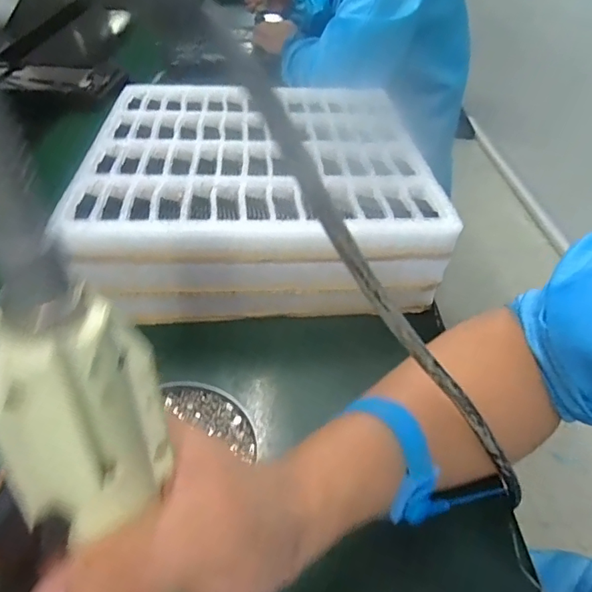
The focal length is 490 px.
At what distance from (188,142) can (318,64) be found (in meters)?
0.408

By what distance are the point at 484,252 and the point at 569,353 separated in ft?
4.849

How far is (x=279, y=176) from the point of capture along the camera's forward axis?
0.467m

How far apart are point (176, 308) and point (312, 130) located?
257 mm

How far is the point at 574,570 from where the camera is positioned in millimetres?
445

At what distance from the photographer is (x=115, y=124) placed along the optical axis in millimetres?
537

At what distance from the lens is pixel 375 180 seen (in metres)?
0.471

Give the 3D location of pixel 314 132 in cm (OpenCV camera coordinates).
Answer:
(2.0, -18.1, 53.7)

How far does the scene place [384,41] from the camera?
0.775 m

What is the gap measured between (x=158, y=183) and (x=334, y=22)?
1.558 ft

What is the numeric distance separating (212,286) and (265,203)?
0.086 m

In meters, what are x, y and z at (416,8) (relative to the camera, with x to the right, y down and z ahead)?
(0.187, -0.446, 0.751)

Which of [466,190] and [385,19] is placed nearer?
[385,19]

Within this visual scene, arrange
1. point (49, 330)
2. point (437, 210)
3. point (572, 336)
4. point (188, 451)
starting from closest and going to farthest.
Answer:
point (49, 330)
point (188, 451)
point (572, 336)
point (437, 210)

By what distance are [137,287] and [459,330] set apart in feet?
0.859

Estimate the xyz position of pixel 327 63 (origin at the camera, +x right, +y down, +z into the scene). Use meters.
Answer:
(0.052, -0.389, 0.809)

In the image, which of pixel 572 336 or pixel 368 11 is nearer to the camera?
pixel 572 336

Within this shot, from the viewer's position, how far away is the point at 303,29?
1.048 m

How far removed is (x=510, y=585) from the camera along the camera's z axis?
30.1cm

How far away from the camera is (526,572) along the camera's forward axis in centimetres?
30.6

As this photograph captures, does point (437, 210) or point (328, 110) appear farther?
point (328, 110)

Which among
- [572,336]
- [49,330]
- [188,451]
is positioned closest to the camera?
[49,330]

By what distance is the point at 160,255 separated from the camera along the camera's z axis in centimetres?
39.9
